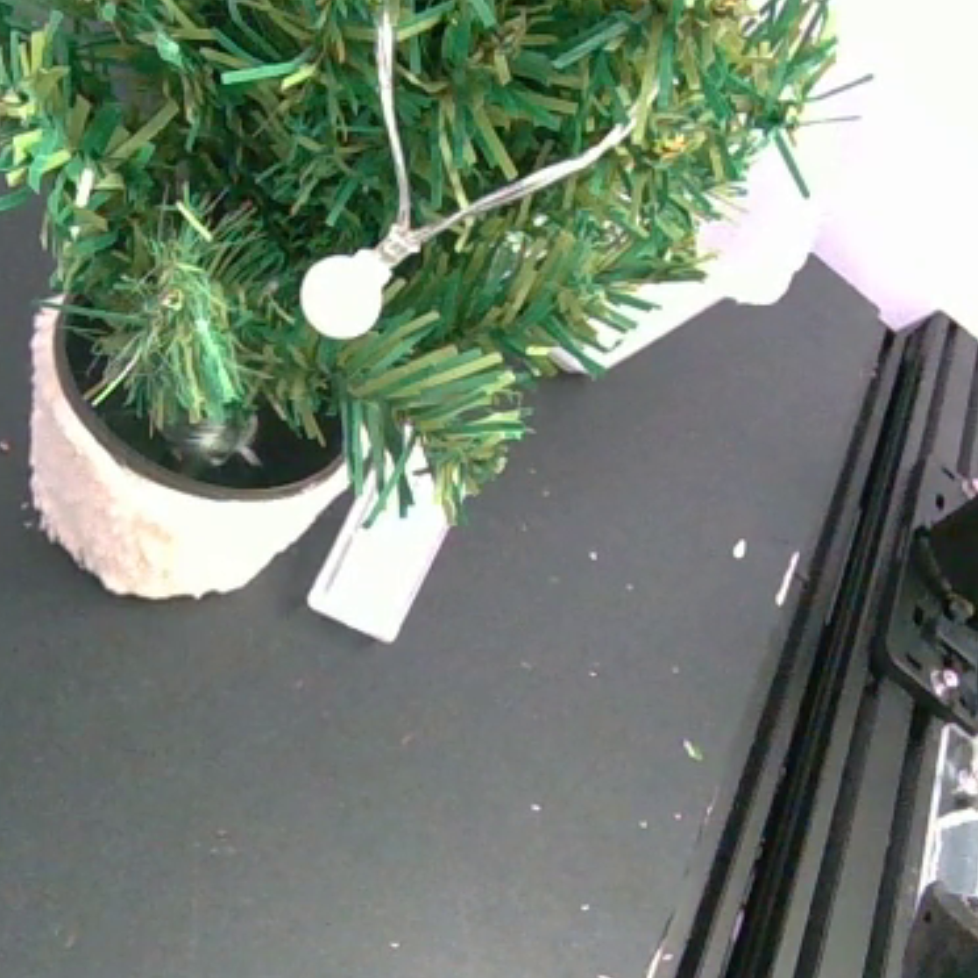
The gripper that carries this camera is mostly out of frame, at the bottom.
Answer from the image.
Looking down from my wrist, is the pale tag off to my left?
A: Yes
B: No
A
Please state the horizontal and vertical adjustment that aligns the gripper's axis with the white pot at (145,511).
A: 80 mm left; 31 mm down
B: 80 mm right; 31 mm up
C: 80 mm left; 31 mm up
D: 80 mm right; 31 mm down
A
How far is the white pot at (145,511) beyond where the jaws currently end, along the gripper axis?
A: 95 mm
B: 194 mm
B
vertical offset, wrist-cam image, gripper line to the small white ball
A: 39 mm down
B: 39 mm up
B
